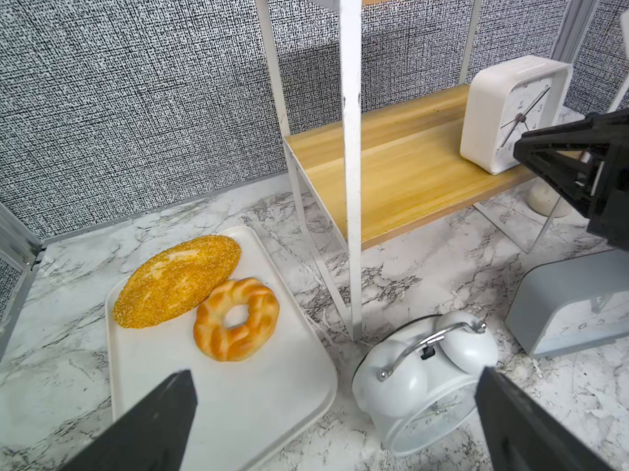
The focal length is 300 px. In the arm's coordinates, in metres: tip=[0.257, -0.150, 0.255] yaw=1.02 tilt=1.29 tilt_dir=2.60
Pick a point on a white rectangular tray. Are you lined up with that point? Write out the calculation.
White rectangular tray: at (265, 396)
Spot straight below the gripper: below the picture
Offset right in the picture ~ -0.084 m
Offset up in the picture ~ 0.075 m
Picture right, in the arm's axes = (cos(yaw), sin(yaw)) = (cos(1.02), sin(1.02)) = (0.523, 0.852)
Picture up, in the arm's axes = (-sin(yaw), cos(yaw)) = (-0.852, 0.523)
Move = offset right * picture right + offset up * picture up = -0.084 * (0.523, 0.852) + 0.075 * (-0.852, 0.523) = (-0.108, -0.032) m
Goal = tip + move = (0.257, -0.150) + (-0.108, -0.032) = (0.149, -0.182) m
Distance to move = sqrt((-0.108)**2 + (-0.032)**2) = 0.113 m
Lined up (within 0.02 m)? 0.113 >= 0.02, so no
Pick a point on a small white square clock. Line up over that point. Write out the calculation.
Small white square clock: at (516, 92)
Spot straight below the gripper: below the picture
Offset right in the picture ~ 0.159 m
Offset up in the picture ~ 0.220 m
Picture right, in the arm's axes = (cos(yaw), sin(yaw)) = (cos(1.02), sin(1.02)) = (0.523, 0.852)
Picture up, in the arm's axes = (-sin(yaw), cos(yaw)) = (-0.852, 0.523)
Move = offset right * picture right + offset up * picture up = 0.159 * (0.523, 0.852) + 0.220 * (-0.852, 0.523) = (-0.104, 0.251) m
Goal = tip + move = (0.257, -0.150) + (-0.104, 0.251) = (0.153, 0.101) m
Distance to move = sqrt((-0.104)**2 + 0.251**2) = 0.272 m
Lined up already (within 0.02 m)? 0.272 >= 0.02, so no
